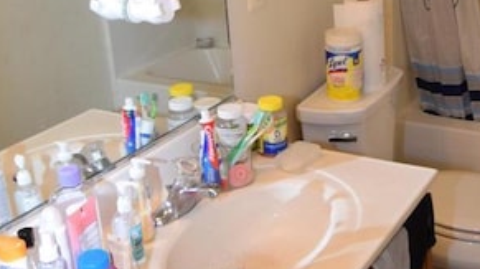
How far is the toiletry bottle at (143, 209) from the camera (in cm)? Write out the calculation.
Edge pixels: (137, 158), (147, 248)
True size across the view: about 16.4 cm
Size in the image = sqrt((147 - 137)^2 + (248 - 158)^2) = 91 px
Focal length: about 710 px
Distance = focal length * true size / size in the image = 710 * 16.4 / 91 = 128.0 cm
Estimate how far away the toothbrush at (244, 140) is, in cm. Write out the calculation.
Edge pixels: (266, 112), (230, 166)
True size across the view: about 14.2 cm
Size in the image = sqrt((266 - 230)^2 + (166 - 112)^2) = 65 px
Distance = focal length * true size / size in the image = 710 * 14.2 / 65 = 155.1 cm
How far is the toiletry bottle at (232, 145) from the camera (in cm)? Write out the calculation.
Edge pixels: (229, 102), (239, 187)
True size across the view: about 18.7 cm
Size in the image = sqrt((239 - 229)^2 + (187 - 102)^2) = 86 px
Distance = focal length * true size / size in the image = 710 * 18.7 / 86 = 154.4 cm
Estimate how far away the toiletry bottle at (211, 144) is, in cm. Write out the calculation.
Edge pixels: (205, 109), (212, 189)
True size across the view: about 16.8 cm
Size in the image = sqrt((212 - 205)^2 + (189 - 109)^2) = 80 px
Distance = focal length * true size / size in the image = 710 * 16.8 / 80 = 149.1 cm
